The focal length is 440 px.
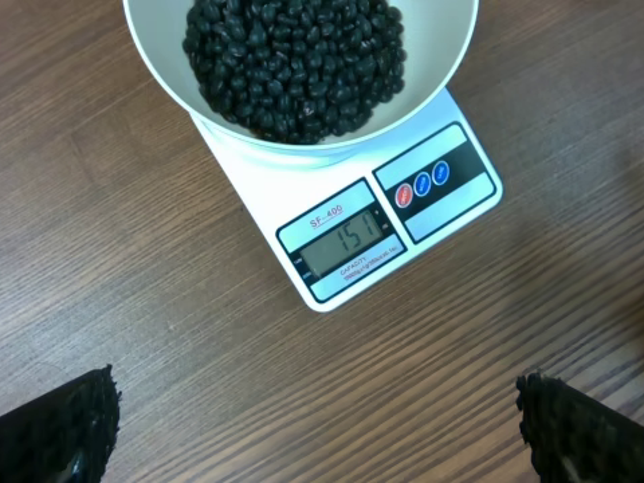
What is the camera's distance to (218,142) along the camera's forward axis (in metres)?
0.274

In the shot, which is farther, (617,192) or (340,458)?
(617,192)

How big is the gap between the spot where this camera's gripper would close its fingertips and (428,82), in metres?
0.180

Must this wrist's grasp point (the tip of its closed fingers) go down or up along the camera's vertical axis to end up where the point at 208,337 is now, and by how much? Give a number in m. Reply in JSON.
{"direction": "down", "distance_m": 0.029}

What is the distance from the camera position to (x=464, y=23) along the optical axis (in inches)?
8.14

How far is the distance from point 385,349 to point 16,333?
242 mm

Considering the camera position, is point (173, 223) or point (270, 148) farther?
point (173, 223)

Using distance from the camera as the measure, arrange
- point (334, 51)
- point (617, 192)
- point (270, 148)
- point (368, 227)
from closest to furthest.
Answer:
point (270, 148)
point (334, 51)
point (368, 227)
point (617, 192)

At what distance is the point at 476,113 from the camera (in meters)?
0.308

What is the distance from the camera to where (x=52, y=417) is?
2.94 inches

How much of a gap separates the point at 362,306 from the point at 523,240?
123mm

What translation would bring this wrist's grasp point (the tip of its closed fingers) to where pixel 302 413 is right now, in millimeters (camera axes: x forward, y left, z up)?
(193, 14, -80)

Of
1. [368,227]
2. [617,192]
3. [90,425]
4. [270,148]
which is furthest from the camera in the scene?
[617,192]

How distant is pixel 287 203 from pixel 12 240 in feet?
0.607

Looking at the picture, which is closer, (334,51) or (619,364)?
(334,51)

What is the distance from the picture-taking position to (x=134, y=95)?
30.0 cm

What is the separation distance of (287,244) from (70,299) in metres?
0.149

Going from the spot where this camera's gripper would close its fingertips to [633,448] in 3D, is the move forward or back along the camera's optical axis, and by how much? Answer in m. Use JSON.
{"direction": "back", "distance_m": 0.031}

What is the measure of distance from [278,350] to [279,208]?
0.095 m

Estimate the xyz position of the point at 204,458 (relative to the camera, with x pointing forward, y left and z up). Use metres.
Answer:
(0.283, 0.076, -0.141)

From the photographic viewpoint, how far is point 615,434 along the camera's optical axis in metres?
0.068

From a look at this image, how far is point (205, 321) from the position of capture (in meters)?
0.289

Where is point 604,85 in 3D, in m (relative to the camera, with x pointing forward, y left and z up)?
(0.313, -0.208, 0.115)

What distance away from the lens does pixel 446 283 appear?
0.977 feet

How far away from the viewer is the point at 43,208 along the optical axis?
0.291 meters

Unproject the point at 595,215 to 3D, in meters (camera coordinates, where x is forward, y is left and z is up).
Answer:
(0.306, -0.195, 0.019)

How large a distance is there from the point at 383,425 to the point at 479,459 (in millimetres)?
70
